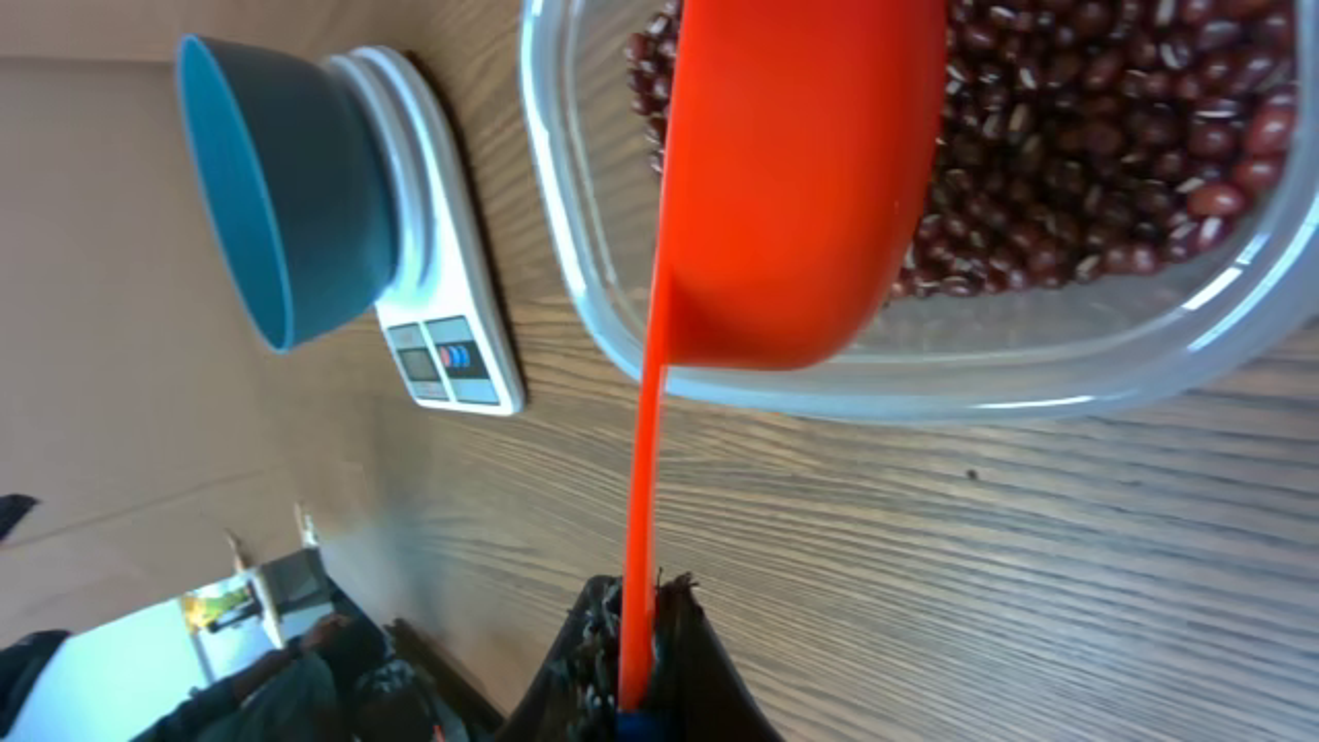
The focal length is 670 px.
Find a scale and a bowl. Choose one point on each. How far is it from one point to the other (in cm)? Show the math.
Scale: at (437, 308), depth ≈ 39.4 cm
Bowl: at (285, 157), depth ≈ 30.2 cm
Offset across the image ≈ 7.3 cm
Depth offset = 39.4 − 30.2 = 9.2 cm
Distance = √(offset across the image² + depth offset²) = √(7.3² + 9.2²) = 11.7 cm
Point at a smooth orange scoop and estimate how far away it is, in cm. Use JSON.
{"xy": [808, 81], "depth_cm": 8.5}
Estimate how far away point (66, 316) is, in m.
0.891
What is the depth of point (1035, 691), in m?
0.196
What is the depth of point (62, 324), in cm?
88.9
